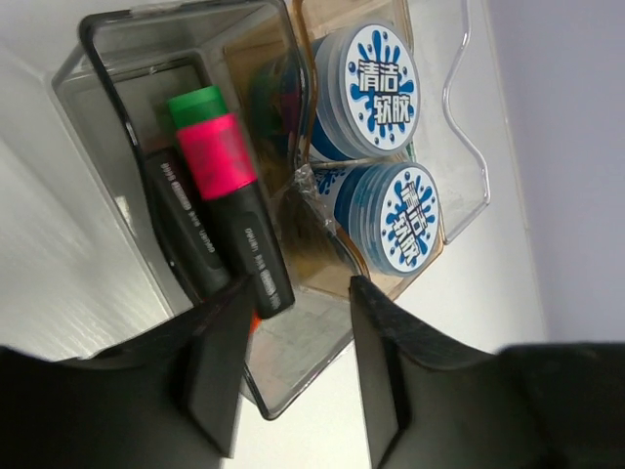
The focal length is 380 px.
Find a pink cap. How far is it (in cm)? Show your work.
Location: (211, 144)
Opposite edges: (205, 121), (229, 192)
Apparent span = √((229 − 205)² + (192 − 121)²) = 75 px
Physical span ≈ 3.1 cm
Depth = focal length × physical span / apparent span = 380 × 3.1 / 75 = 15.7 cm
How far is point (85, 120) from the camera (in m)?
0.158
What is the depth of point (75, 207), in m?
0.160
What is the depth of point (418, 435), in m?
0.062
